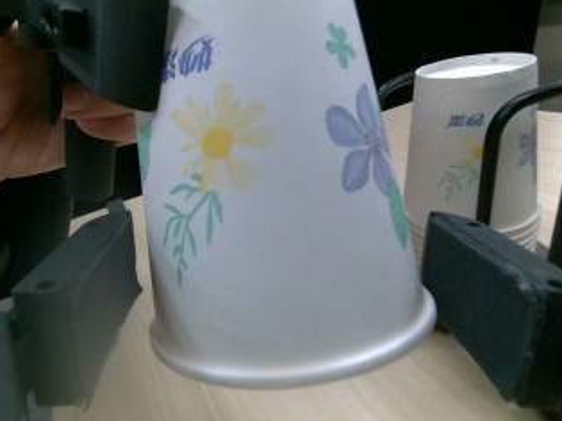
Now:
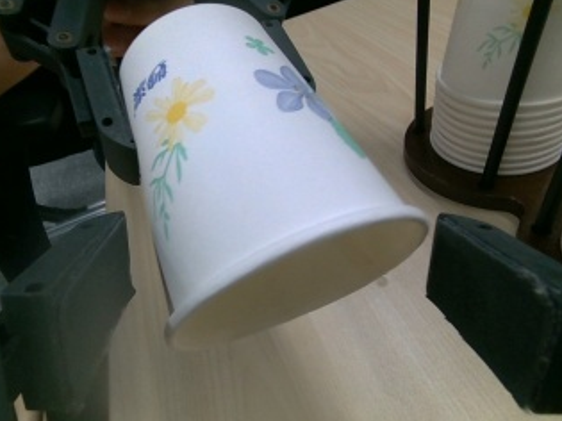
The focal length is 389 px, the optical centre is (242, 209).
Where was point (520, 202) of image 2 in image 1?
hidden
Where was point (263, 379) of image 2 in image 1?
out of view
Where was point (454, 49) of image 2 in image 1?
[414, 184]
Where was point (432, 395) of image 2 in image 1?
out of view
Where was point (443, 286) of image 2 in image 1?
on the gripper
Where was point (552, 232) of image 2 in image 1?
hidden
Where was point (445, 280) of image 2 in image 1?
on the gripper
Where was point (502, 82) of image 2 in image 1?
[467, 213]
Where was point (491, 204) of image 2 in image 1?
hidden
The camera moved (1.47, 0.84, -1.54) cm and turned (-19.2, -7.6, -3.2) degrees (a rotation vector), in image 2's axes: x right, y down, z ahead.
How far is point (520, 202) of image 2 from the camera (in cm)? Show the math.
Same point in image 1: hidden, so can't triangulate
Depth ~ 20.3 cm
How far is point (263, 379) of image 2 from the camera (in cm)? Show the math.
Same point in image 1: out of view, so can't triangulate
Depth ~ 18.1 cm
